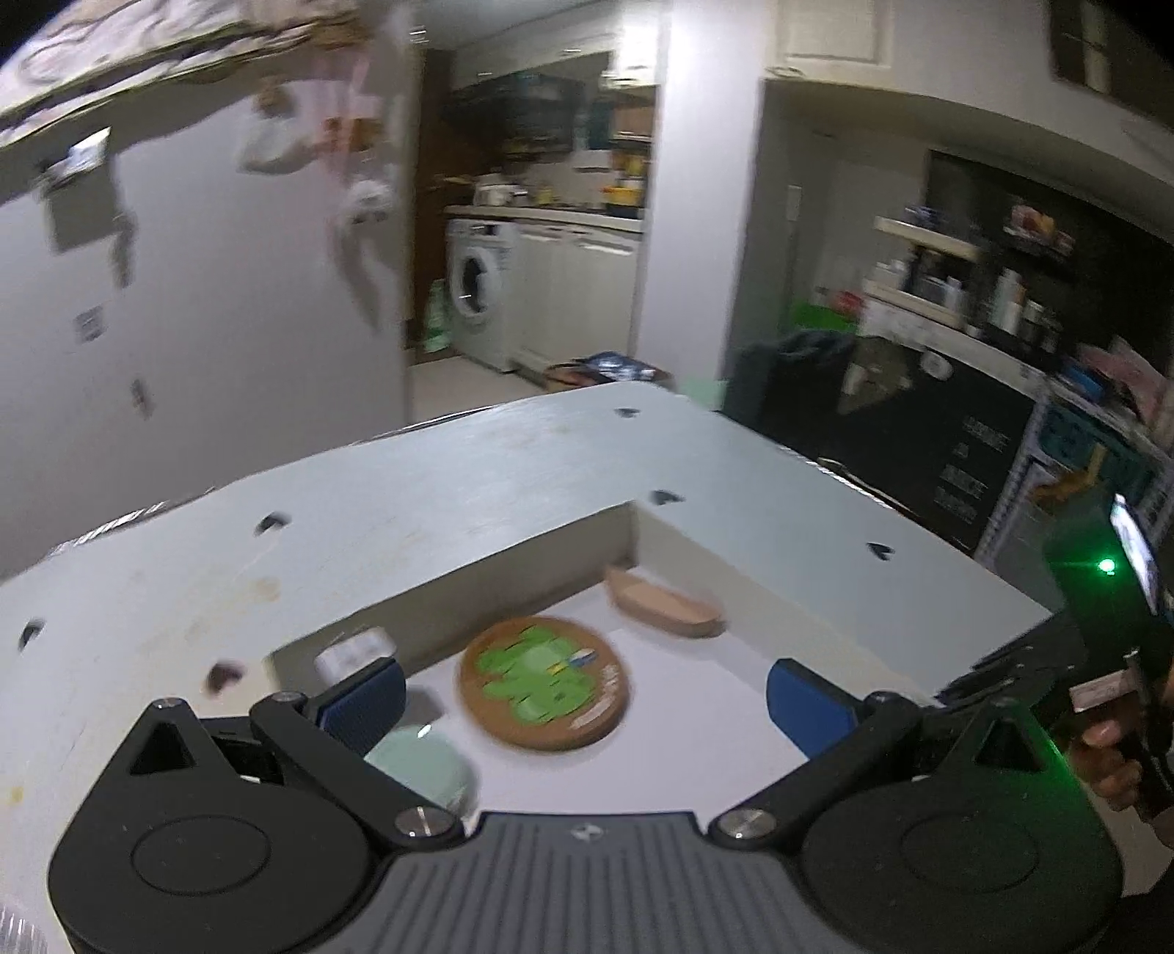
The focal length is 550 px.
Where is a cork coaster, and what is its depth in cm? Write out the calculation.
Pixel: (544, 684)
Endpoints: (459, 668), (627, 699)
Size in the image = sqrt((627 - 459)**2 + (699 - 668)**2) = 171 px
Actual size ~ 9.7 cm
Distance = focal length * actual size / size in the image = 550 * 9.7 / 171 = 31.2 cm
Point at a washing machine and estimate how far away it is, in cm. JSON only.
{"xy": [478, 246], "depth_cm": 255.1}
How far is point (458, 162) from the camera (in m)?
2.63
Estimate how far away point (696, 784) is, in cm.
26.2
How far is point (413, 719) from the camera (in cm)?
28.0
